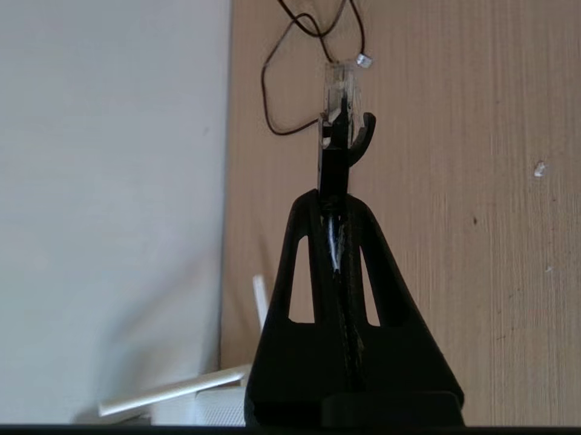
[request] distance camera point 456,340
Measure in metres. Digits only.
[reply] 0.348
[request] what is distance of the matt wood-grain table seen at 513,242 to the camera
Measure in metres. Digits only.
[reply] 0.325
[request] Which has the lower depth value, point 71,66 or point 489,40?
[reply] point 489,40
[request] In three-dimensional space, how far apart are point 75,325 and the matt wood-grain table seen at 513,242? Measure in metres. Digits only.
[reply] 0.415
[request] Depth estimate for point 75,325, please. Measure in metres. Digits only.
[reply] 0.394
